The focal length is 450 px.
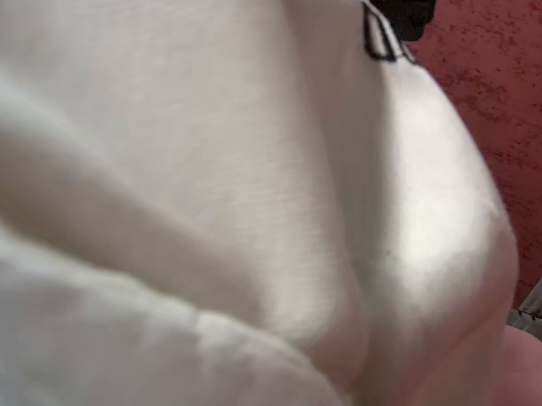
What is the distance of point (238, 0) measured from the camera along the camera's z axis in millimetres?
64

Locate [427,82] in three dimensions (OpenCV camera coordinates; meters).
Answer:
(0.042, -0.030, 0.114)

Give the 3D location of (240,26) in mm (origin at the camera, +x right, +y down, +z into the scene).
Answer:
(-3, -22, 64)

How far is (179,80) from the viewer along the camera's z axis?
6.2cm

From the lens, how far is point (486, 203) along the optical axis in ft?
0.33

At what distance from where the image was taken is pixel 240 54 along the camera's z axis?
6.3 cm

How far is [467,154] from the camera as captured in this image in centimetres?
10.7

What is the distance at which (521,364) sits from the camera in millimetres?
480

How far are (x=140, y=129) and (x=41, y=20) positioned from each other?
0.02 meters

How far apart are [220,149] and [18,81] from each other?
2.3cm

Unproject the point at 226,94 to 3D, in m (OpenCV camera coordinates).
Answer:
(-0.005, -0.013, 0.062)

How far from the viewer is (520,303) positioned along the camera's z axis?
2.623 feet

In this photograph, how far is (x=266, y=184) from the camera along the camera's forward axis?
6.3 cm

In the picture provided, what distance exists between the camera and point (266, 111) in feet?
0.21

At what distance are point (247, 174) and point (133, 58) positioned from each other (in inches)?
0.75
